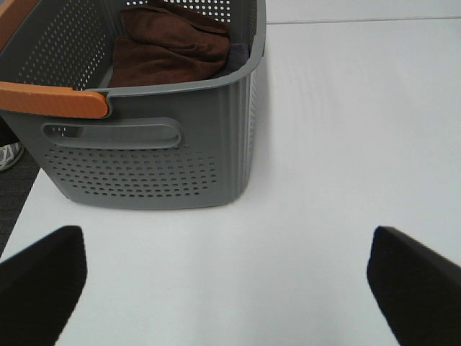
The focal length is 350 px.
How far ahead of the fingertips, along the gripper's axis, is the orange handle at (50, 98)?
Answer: about 17 cm
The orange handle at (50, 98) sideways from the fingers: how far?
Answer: left 13 cm
